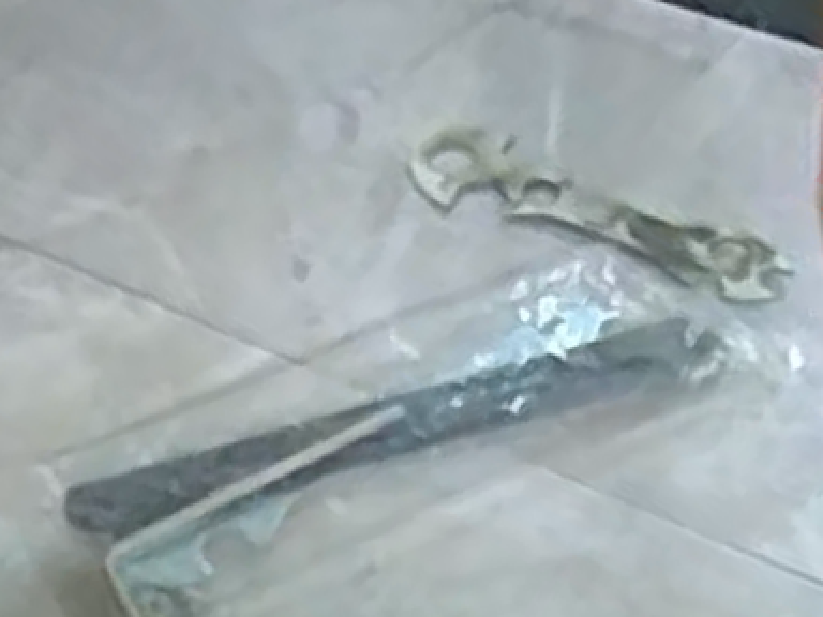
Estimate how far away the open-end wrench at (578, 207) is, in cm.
51.7
